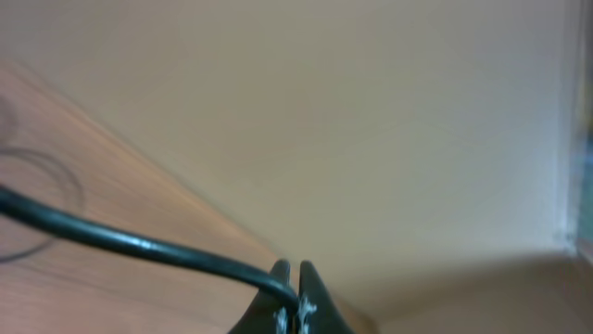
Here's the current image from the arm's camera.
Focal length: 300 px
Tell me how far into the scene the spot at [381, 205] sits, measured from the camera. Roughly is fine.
About 74 cm.

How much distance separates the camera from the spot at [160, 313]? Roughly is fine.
About 45 cm.

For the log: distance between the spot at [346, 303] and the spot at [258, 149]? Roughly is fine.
About 74 cm.

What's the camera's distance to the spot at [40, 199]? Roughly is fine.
About 38 cm.

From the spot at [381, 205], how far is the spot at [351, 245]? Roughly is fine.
About 17 cm.

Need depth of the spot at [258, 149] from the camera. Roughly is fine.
About 58 cm.

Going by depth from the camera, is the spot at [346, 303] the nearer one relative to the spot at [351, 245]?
No.

